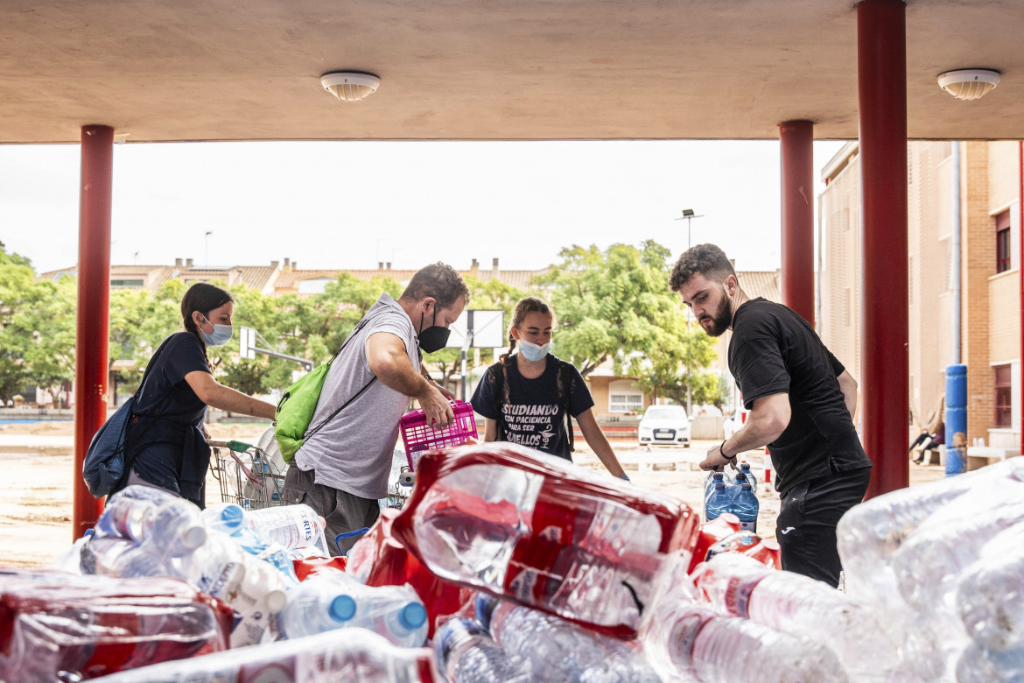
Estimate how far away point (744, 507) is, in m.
3.805
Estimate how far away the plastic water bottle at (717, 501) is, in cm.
385.2
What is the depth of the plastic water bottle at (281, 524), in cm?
284.6
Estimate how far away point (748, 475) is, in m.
3.951
